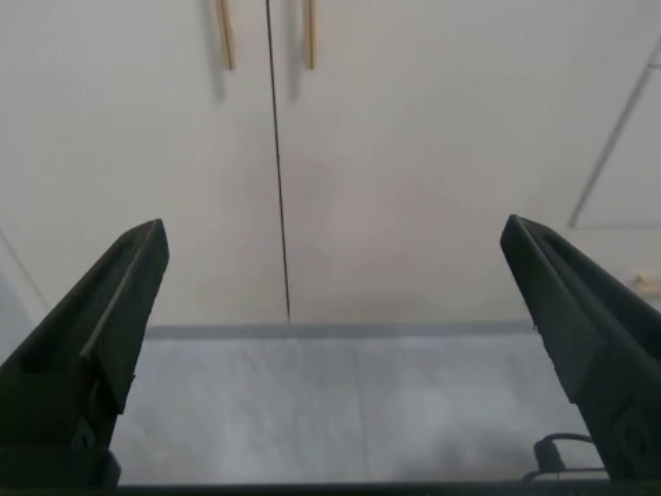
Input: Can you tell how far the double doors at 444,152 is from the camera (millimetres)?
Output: Close to 580 millimetres.
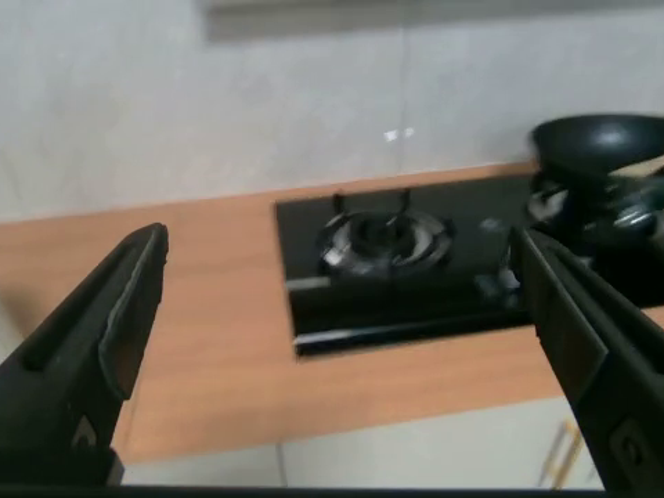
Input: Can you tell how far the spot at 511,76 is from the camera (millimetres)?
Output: Close to 981 millimetres.
